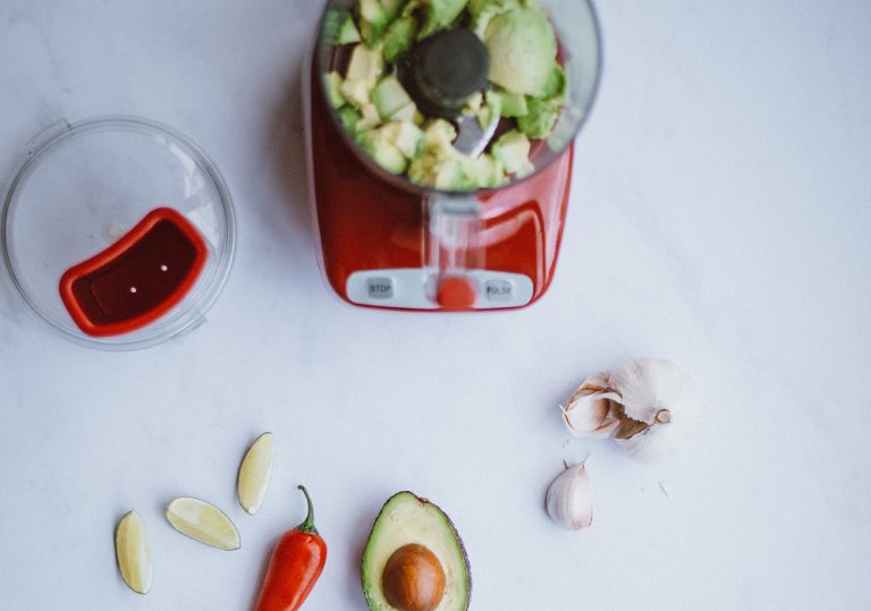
### How far from the camera would you say the control panel is, in cm? Answer in JSON.
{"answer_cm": 62.7}

### In this picture, how far from the camera is the avocado chunk at 362,75, in cm? Answer in JSON.
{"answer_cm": 56.3}

### Would you say the surface at 380,193 lies more than 110 centimeters from where the camera is? Answer in JSON.
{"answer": false}

### Check: the lime wedge at 133,552 nearer than 40 centimeters to camera? Answer in JSON.
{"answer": false}

### Checking: how far is the surface at 242,20 from my camera right now, in cm? Answer in JSON.
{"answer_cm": 68.2}

### How far from the camera would you say the surface at 760,54 is, in cm? Answer in JSON.
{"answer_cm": 70.0}

